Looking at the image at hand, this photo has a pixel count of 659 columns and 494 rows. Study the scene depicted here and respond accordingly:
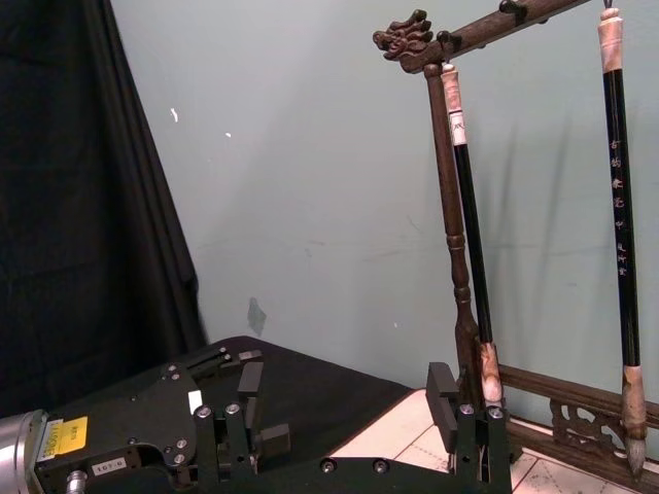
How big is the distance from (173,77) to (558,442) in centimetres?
79.4

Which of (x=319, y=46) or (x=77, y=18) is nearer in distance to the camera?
(x=319, y=46)

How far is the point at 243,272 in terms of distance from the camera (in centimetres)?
74.7

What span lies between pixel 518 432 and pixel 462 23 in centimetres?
33.9

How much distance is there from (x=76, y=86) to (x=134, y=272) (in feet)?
1.274

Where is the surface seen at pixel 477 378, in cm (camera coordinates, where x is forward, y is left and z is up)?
(29.7, -11.1, -9.7)

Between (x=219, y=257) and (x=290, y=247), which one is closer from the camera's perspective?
(x=290, y=247)

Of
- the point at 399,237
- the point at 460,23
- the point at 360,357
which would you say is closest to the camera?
the point at 460,23

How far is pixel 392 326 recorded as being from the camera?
511mm

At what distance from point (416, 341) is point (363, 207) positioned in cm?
17.4

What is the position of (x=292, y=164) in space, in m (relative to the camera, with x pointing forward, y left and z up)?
(0.573, 0.048, 0.117)

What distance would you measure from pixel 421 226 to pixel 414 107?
0.413 feet

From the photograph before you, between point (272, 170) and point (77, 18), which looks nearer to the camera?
point (272, 170)

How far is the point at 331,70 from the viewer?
48.1 cm

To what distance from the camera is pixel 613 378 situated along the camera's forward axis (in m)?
0.332

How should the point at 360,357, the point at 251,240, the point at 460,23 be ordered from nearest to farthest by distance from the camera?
the point at 460,23 < the point at 360,357 < the point at 251,240

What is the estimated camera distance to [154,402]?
277 millimetres

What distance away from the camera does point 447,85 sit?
251 mm

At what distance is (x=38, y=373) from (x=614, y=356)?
0.866 m

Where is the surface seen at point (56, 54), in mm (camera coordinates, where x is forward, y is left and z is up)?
(775, 523, 373)

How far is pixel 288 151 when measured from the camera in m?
0.572

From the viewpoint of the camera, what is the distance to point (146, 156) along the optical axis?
0.849 meters

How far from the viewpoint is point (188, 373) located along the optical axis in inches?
12.45
